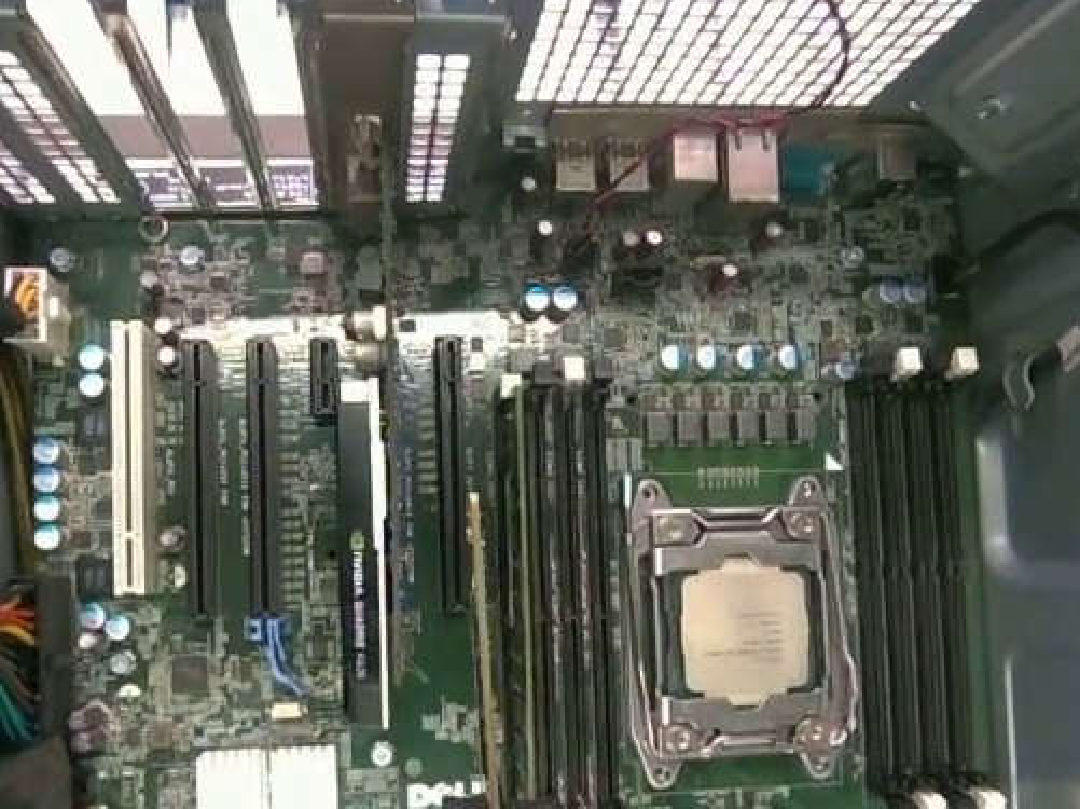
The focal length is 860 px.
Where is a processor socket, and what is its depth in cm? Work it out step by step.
Pixel: (738, 654)
Edge pixels: (732, 507), (745, 755)
Span in pixels = sqrt((745 - 732)**2 + (755 - 507)**2) = 248 px
Physical span ~ 8.3 cm
Distance = focal length * physical span / span in pixels = 860 * 8.3 / 248 = 28.8 cm
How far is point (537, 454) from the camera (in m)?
0.28
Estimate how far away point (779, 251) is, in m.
0.30
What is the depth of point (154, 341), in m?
0.28
